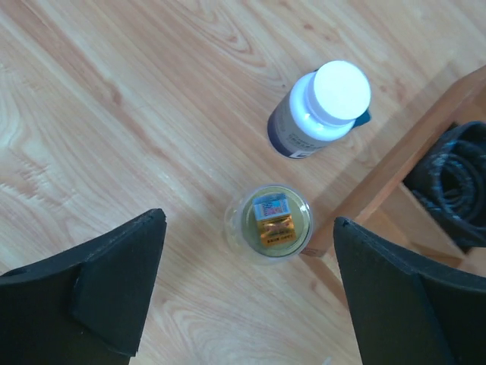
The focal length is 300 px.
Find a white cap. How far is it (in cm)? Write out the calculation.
Location: (338, 89)
Edge pixels: (316, 115), (361, 70)
Span in the image = sqrt((361 - 316)^2 + (115 - 70)^2) = 64 px
True span: about 4.0 cm
Depth = focal length * true span / span in the image = 300 * 4.0 / 64 = 18.8 cm
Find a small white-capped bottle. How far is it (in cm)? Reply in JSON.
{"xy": [321, 108], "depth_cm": 17.9}
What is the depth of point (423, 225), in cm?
23.8
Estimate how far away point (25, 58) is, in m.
0.226
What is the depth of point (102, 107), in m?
0.233
